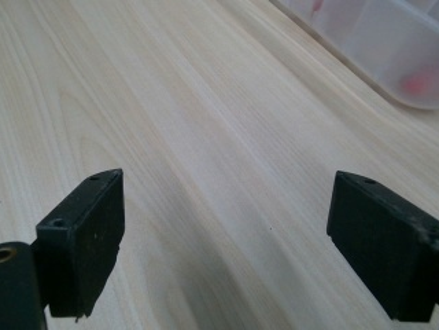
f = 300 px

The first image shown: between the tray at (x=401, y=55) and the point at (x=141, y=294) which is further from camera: the tray at (x=401, y=55)
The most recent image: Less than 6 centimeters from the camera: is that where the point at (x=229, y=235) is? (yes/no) no
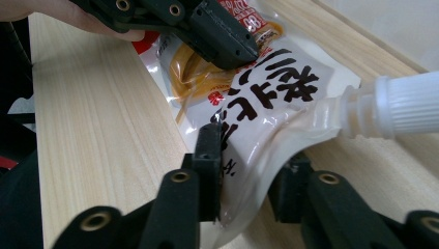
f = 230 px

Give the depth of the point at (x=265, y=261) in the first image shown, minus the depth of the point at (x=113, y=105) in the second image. -3.7 centimeters
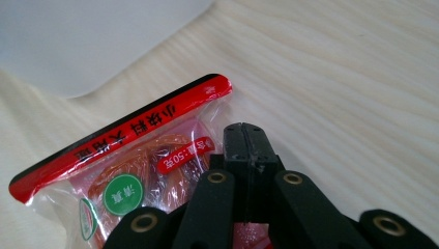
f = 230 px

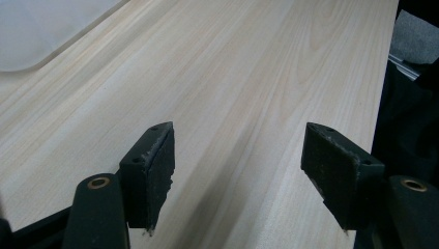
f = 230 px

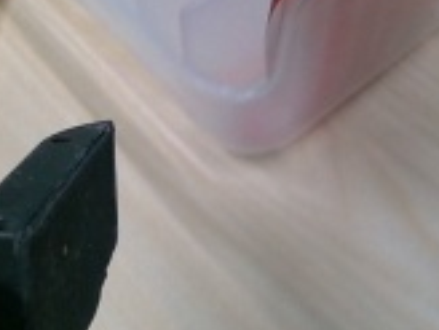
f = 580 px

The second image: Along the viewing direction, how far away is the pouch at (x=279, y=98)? roughly 7.8 centimeters
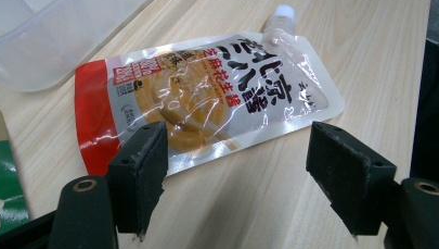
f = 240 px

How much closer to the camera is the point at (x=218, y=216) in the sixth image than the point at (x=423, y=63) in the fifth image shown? 10.8 centimeters
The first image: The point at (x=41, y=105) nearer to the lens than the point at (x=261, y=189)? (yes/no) no
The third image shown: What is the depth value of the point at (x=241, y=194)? roughly 7.6 centimeters
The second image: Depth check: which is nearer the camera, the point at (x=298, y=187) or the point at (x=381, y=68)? the point at (x=298, y=187)
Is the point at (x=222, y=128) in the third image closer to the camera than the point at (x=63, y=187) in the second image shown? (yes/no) yes
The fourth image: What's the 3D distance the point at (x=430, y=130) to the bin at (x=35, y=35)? roughly 38.1 centimeters
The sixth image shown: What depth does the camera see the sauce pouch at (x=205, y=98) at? roughly 13.9 centimeters
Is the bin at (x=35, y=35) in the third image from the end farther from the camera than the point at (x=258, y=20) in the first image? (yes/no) no
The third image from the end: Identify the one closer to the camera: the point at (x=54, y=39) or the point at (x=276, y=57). the point at (x=54, y=39)
